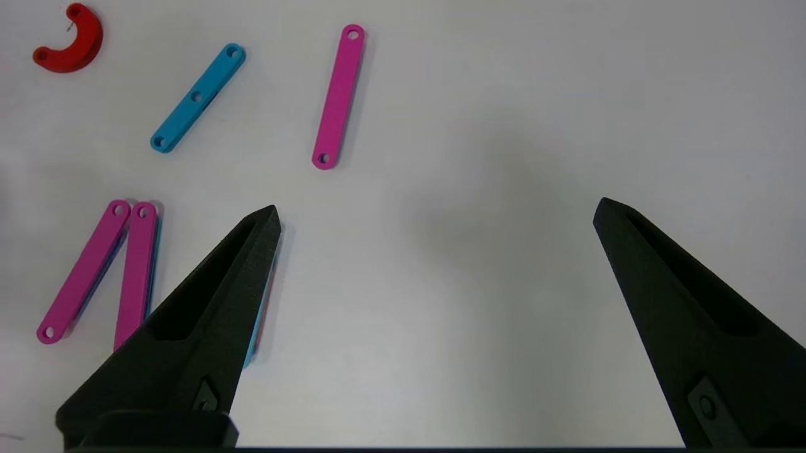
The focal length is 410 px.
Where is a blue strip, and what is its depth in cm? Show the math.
Position in the image: (228, 61)
Edges: (156, 150), (240, 46)
Size in the image = √((240 - 156)² + (150 - 46)²) = 134 px
Physical size ≈ 11.8 cm
Distance = focal length · physical size / size in the image = 410 · 11.8 / 134 = 36.1 cm
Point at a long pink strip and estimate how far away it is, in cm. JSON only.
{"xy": [135, 288], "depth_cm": 33.3}
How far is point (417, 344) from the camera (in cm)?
32.4
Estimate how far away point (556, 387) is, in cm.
31.4
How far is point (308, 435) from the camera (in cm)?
31.9
